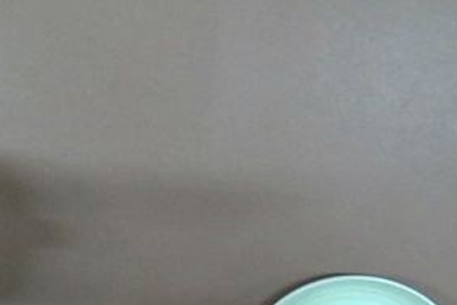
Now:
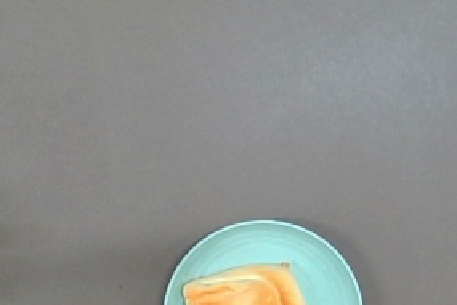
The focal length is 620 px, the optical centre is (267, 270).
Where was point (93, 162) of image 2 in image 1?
[191, 172]
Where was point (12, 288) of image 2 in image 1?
[71, 295]
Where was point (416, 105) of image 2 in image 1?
out of view
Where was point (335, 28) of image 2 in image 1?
out of view
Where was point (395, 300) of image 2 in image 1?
out of view
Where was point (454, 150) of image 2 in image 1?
out of view
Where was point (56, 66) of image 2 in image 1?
[170, 52]
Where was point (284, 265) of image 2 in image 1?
out of view
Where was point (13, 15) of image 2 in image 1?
out of view
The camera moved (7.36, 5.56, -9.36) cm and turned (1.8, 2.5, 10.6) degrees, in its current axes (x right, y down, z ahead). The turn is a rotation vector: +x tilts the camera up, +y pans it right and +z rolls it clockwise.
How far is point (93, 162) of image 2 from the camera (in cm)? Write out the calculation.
Same point in image 1: (191, 172)
Lens distortion: small
Corrected for the turn = (191, 172) rotated by (-1.8, -2.5, -10.6) degrees = (149, 209)
Shift in x = 149 - 93 = 56 px
Pixels from centre = 149 - 267 = -118 px
Depth = (focal length * move right - pixels from centre * move ahead) / shift = (620 * 7.36 - (-118) * (-9.36)) / 56 = (4563.2 - 1104.48) / 56 = 3458.72 / 56 = 61.8 cm
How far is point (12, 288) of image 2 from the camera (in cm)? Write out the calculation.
Same point in image 1: (71, 295)
Lens distortion: small
Corrected for the turn = (71, 295) rotated by (-1.8, -2.5, -10.6) degrees = (50, 354)
Shift in y = 354 - 288 = 66 px
Pixels from centre = 354 - 270 = 84 px
Depth = (focal length * move down - pixels from centre * move ahead) / shift = (620 * 5.56 - 84 * (-9.36)) / 66 = (3447.2 - (-786.24)) / 66 = 4233.44 / 66 = 64.1 cm
